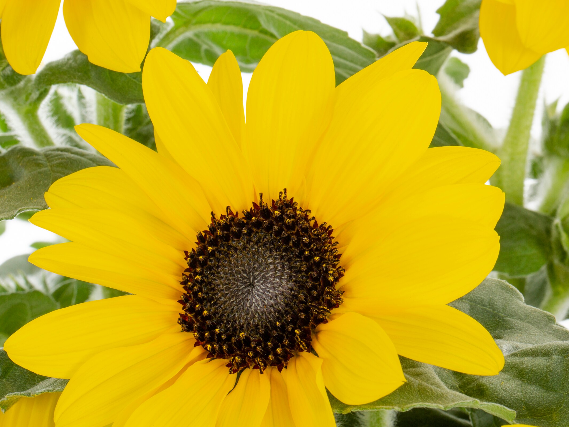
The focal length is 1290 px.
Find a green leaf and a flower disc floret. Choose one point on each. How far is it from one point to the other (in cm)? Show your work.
Green leaf: at (251, 35), depth ≈ 34.6 cm
Flower disc floret: at (260, 283), depth ≈ 26.8 cm
Offset in the image plane ≈ 6.8 cm
Depth offset = 34.6 - 26.8 = 7.8 cm
Total distance = √(offset in the image plane² + depth offset²) = √(6.8² + 7.8²) = 10.3 cm
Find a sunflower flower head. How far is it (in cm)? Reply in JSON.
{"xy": [263, 270], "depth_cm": 27.0}
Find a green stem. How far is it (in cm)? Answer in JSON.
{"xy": [519, 135], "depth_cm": 33.6}
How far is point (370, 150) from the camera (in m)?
0.260
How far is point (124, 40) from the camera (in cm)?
28.0
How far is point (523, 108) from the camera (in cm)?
33.3
